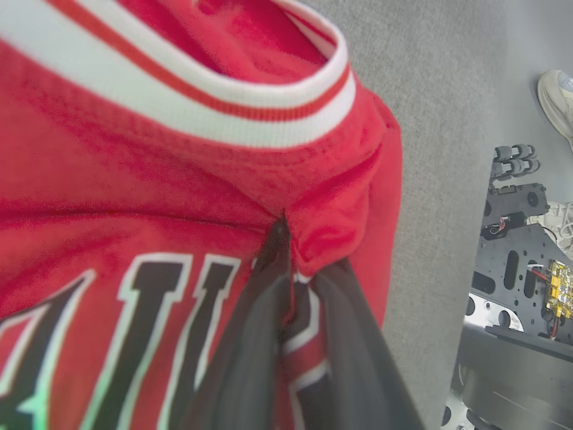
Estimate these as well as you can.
Q: Distance from camera to the surface at [433, 230]: does it exceed 7 centimeters?
A: Yes.
Q: Taking 30 centimeters as the threshold, is the surface at [429, 76] beyond it from the camera?
A: No.
Q: Depth of the surface at [417, 56] minus depth of the surface at [395, 300]?
A: by 2.2 centimeters
Q: Does the surface at [487, 85] fall at a range of less than 7 centimeters from the camera?
A: No.
Q: Given the surface at [489, 17] and the surface at [464, 242], return the one farther from the camera.
A: The surface at [489, 17].
